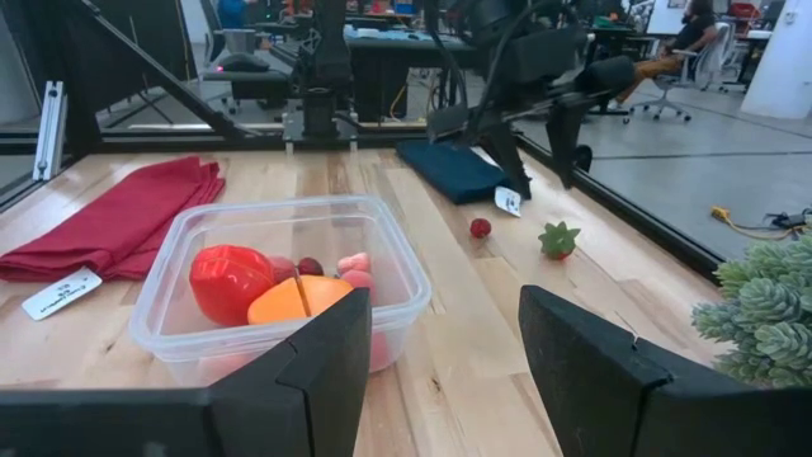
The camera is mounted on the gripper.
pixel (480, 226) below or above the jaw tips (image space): above
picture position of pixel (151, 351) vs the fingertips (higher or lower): lower
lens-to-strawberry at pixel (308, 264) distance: 35.9 cm
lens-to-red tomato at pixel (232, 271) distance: 29.0 cm
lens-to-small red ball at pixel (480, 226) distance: 45.5 cm
